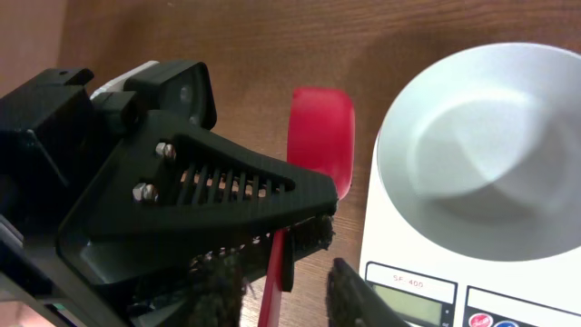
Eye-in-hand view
From the lens, the spot at (37, 251) is about 72 mm away.
The spot at (386, 174) appears at a camera distance of 190 mm.
The z-distance from the camera to the spot at (333, 248) is 288 mm.
Depth-wise, of the spot at (541, 198) and the spot at (348, 188), the nearer is the spot at (348, 188).
The z-distance from the camera to the spot at (138, 151) is 98 mm.
Seen from the camera, the spot at (274, 184) lies at a depth of 109 mm.
